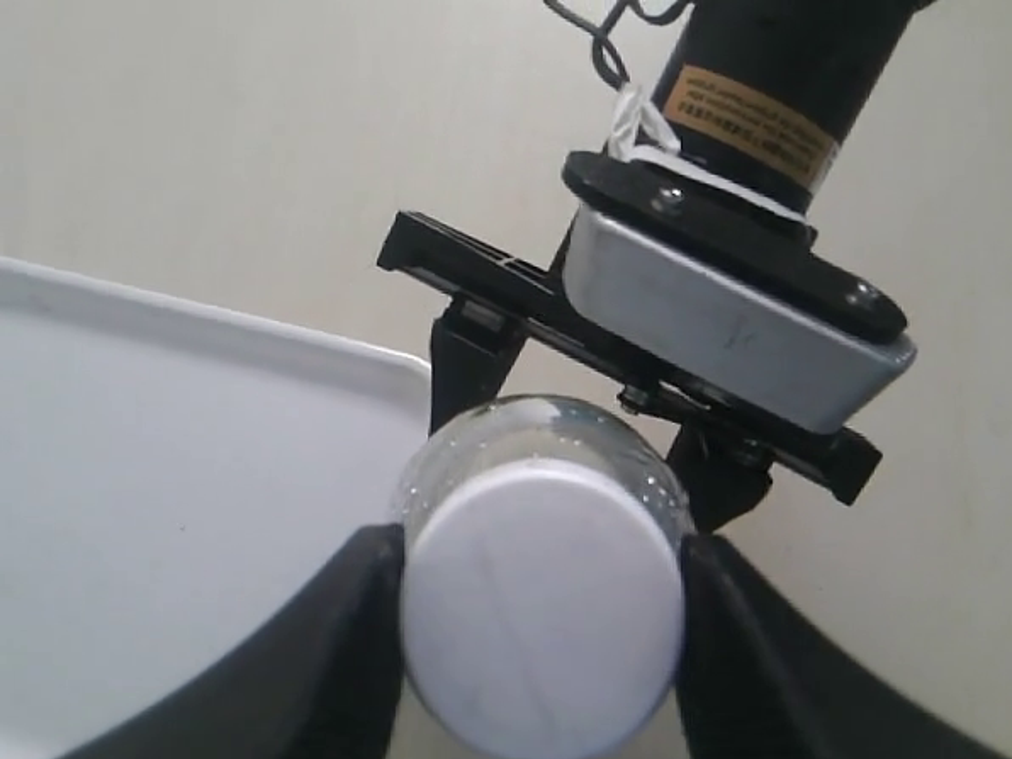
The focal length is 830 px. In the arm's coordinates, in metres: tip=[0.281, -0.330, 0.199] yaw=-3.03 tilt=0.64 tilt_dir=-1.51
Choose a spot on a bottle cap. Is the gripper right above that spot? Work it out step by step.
Bottle cap: at (540, 610)
Spot straight below the gripper: (523, 603)
Error right in the image ≈ -0.002 m
Error up in the image ≈ -0.003 m
Image right, in the arm's axes = (cos(yaw), sin(yaw)) = (cos(-3.03), sin(-3.03)) = (-0.994, -0.111)
Image up, in the arm's axes = (-sin(yaw), cos(yaw)) = (0.111, -0.994)
Move = error right × image right + error up × image up = -0.002 × (-0.994, -0.111) + (-0.003) × (0.111, -0.994) = (0.002, 0.003) m
Target = tip + move = (0.281, -0.330) + (0.002, 0.003) = (0.283, -0.327) m
Length of the move = √(0.002² + 0.003²) = 0.004 m
Lined up (within 0.02 m)? 0.004 < 0.02, so yes
